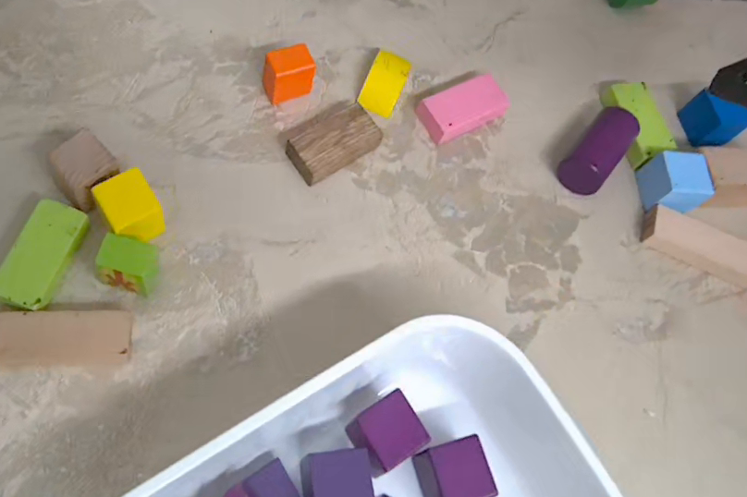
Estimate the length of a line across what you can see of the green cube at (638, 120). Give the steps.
Physical size ≈ 5.5 cm
Edges: (621, 83), (654, 155)
Size in the image = √((654 − 621)² + (155 − 83)²) = 79 px
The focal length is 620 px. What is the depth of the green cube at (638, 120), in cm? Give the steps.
Distance from the camera = focal length × physical size / size in the image = 620 × 5.5 / 79 = 43.2 cm
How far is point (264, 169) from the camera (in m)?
0.403
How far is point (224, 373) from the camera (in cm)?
34.8
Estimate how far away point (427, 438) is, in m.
0.317
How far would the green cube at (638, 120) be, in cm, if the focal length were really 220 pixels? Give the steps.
Distance from the camera = focal length × physical size / size in the image = 220 × 5.5 / 79 = 15.3 cm
